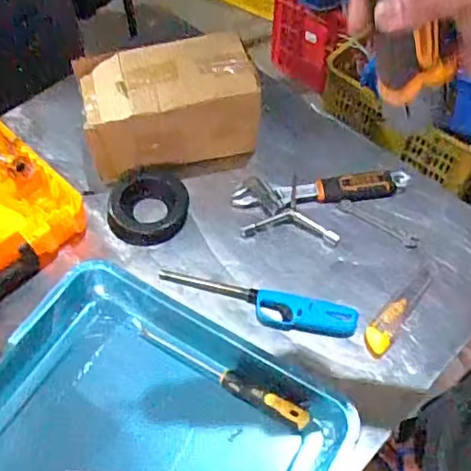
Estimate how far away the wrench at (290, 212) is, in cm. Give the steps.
Edges: (241, 230), (339, 240)
Actual size across the line of sight ≈ 13.7 cm
Size in pixels = √((339 − 241)² + (240 − 230)²) = 99 px
Focal length ≈ 580 px
Depth = focal length × actual size ÷ size in pixels = 580 × 13.7 ÷ 99 = 80.3 cm
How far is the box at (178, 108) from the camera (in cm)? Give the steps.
Edges: (84, 127), (261, 91)
Actual size across the line of sight ≈ 26.1 cm
Size in pixels = √((261 − 84)² + (127 − 91)²) = 181 px
Depth = focal length × actual size ÷ size in pixels = 580 × 26.1 ÷ 181 = 83.6 cm
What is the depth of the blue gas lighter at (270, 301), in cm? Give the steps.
Edges: (159, 278), (358, 318)
Actual size across the line of sight ≈ 25.8 cm
Size in pixels = √((358 − 159)² + (318 − 278)²) = 203 px
Depth = focal length × actual size ÷ size in pixels = 580 × 25.8 ÷ 203 = 73.7 cm
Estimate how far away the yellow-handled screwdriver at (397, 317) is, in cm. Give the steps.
Edges: (428, 269), (368, 352)
Actual size across the line of sight ≈ 13.2 cm
Size in pixels = √((428 − 368)² + (352 − 269)²) = 102 px
Depth = focal length × actual size ÷ size in pixels = 580 × 13.2 ÷ 102 = 75.1 cm
